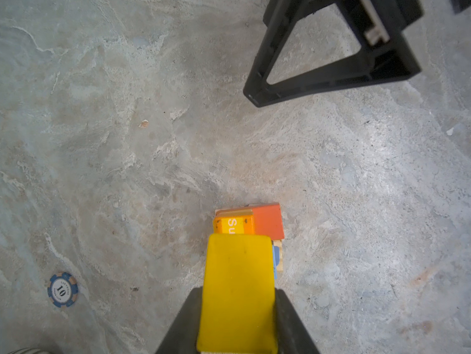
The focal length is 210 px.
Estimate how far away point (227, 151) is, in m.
0.227
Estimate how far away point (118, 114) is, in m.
0.247
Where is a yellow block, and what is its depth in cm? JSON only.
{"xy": [238, 291], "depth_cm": 8.6}
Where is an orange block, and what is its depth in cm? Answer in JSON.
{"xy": [265, 213], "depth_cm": 19.2}
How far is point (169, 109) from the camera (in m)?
0.237
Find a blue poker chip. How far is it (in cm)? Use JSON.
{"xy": [62, 290], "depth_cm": 25.6}
